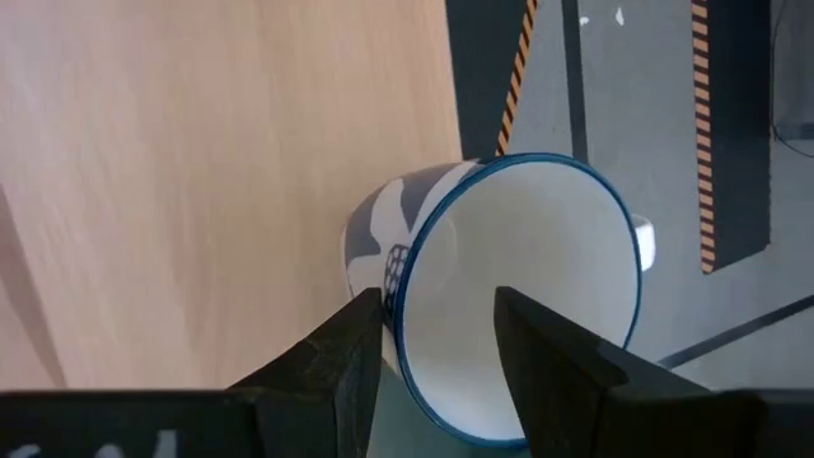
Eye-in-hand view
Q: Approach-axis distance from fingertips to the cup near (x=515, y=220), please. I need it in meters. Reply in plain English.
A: To be level with the cup near (x=515, y=220), the gripper must still advance 0.042 meters.
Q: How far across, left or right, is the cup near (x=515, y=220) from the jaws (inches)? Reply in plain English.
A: Lining my fingers up with the cup near (x=515, y=220) takes a sideways move of 1.1 inches to the right.
